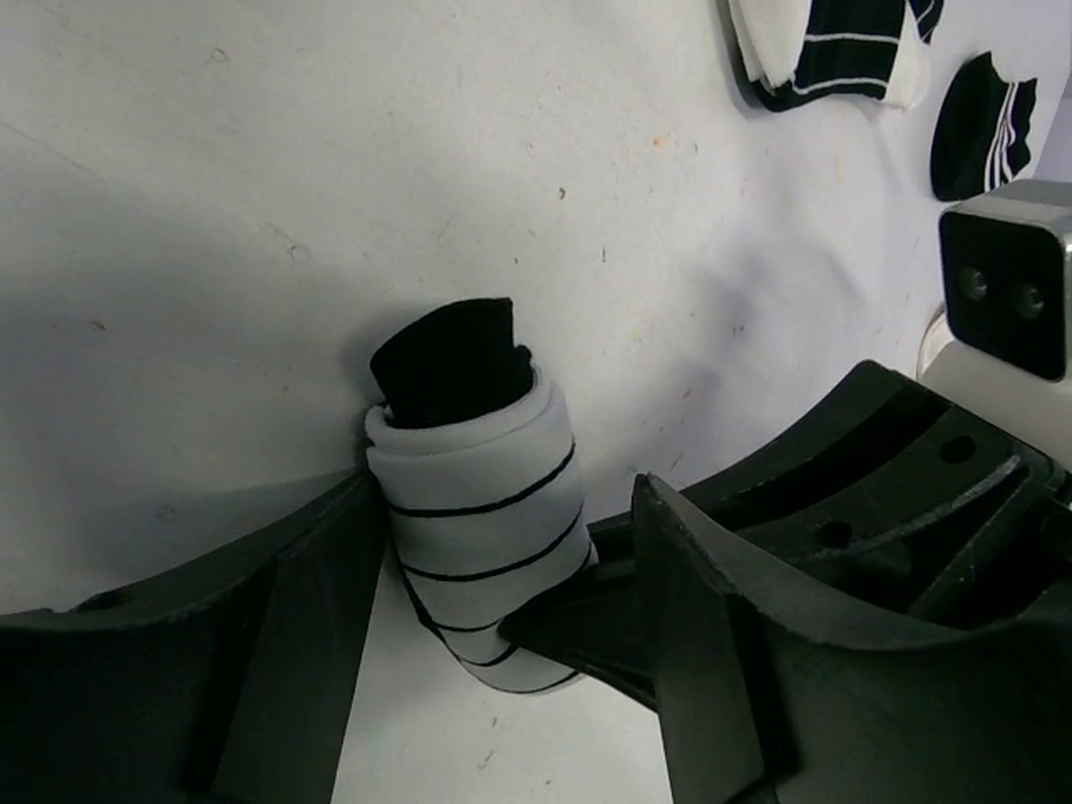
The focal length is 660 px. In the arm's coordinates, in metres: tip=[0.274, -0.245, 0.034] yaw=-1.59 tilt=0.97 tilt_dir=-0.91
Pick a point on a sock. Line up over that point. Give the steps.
Sock: at (481, 489)
Spot straight below the gripper: (507, 484)
Offset right in the image ≈ -0.012 m
Offset up in the image ≈ 0.004 m
Image right, in the arm's axes = (cos(yaw), sin(yaw)) = (cos(-1.59), sin(-1.59)) = (-0.019, -1.000)
Image up, in the arm's axes = (-sin(yaw), cos(yaw)) = (1.000, -0.019)
Move = offset right × image right + offset up × image up = -0.012 × (-0.019, -1.000) + 0.004 × (1.000, -0.019) = (0.004, 0.012) m
Target = tip + move = (0.274, -0.245) + (0.004, 0.012) = (0.278, -0.233) m
Length of the move = √(0.004² + 0.012²) = 0.013 m
Already lined up (within 0.02 m)? 0.013 < 0.02, so yes
